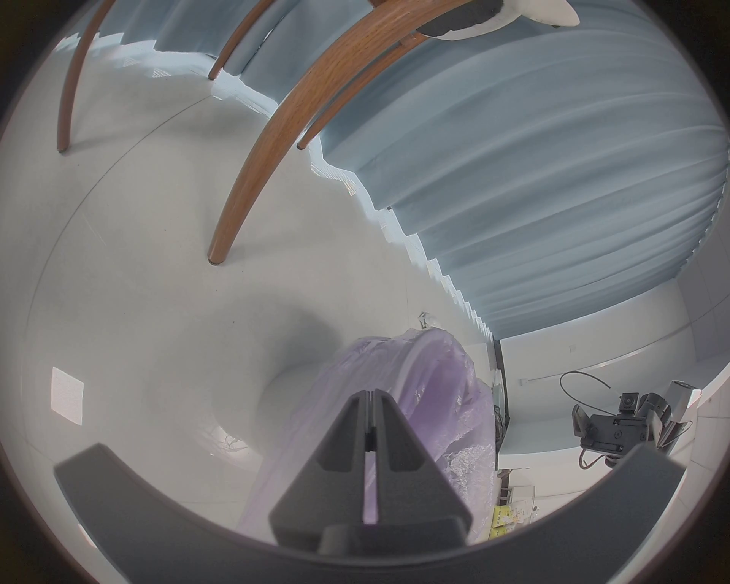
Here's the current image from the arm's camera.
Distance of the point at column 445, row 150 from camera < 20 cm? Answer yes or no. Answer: No.
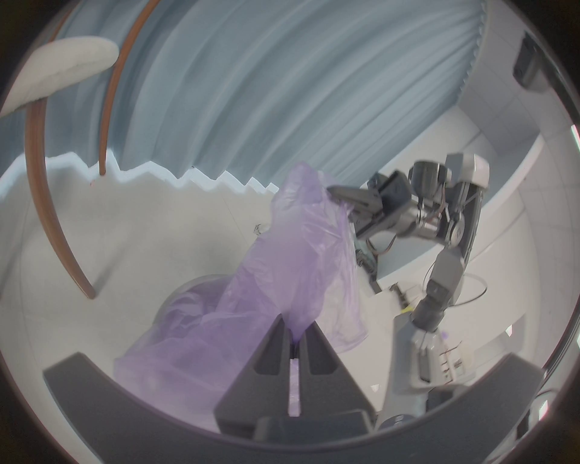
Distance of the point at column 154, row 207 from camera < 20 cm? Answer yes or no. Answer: No.
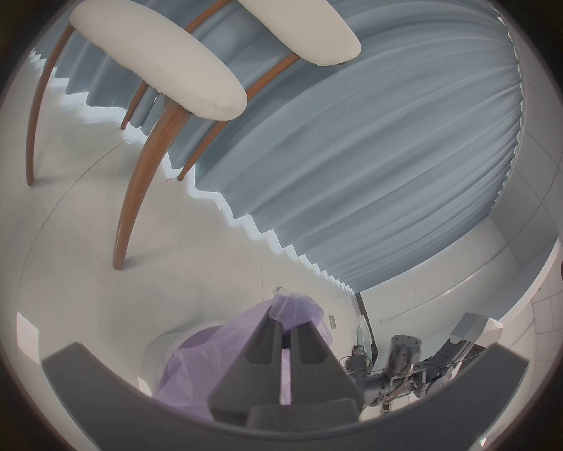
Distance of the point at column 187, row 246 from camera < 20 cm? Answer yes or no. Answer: No.
